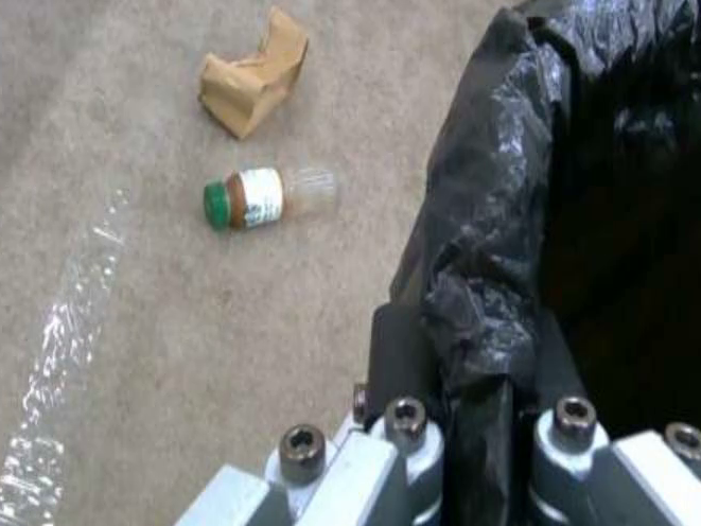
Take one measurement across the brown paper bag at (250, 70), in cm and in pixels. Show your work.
True size ~ 16.2 cm
Opposite edges: (211, 112), (297, 23)
Size in pixels = sqrt((297 - 211)**2 + (112 - 23)**2) = 124 px
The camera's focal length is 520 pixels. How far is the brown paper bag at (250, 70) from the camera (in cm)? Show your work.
Distance from the camera = focal length * true size / size in pixels = 520 * 16.2 / 124 = 67.9 cm
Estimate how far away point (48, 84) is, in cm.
63.6
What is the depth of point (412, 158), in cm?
85.9
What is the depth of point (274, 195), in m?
0.647
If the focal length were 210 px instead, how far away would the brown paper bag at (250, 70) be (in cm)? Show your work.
Distance from the camera = focal length * true size / size in pixels = 210 * 16.2 / 124 = 27.4 cm
